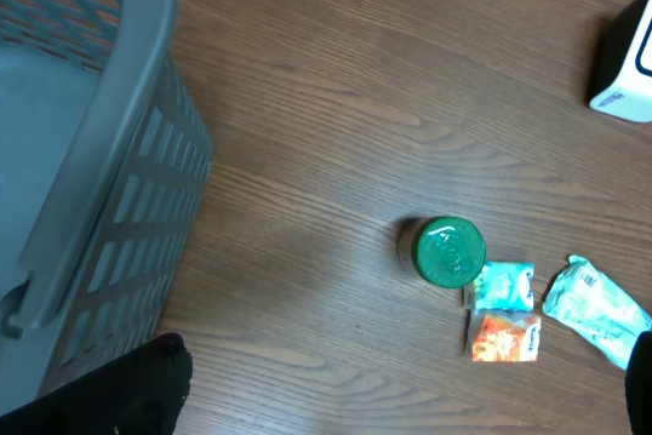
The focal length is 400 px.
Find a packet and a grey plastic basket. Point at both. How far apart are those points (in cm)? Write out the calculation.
Packet: at (503, 338), depth ~ 41.0 cm
Grey plastic basket: at (104, 149), depth ~ 13.3 cm
Offset across the image ~ 26.7 cm
Depth offset = 41.0 - 13.3 = 27.7 cm
Total distance = sqrt(offset across the image**2 + depth offset**2) = sqrt(26.7**2 + 27.7**2) = 38.5 cm
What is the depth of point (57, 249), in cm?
13.0
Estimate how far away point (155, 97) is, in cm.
19.5
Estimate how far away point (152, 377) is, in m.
0.078
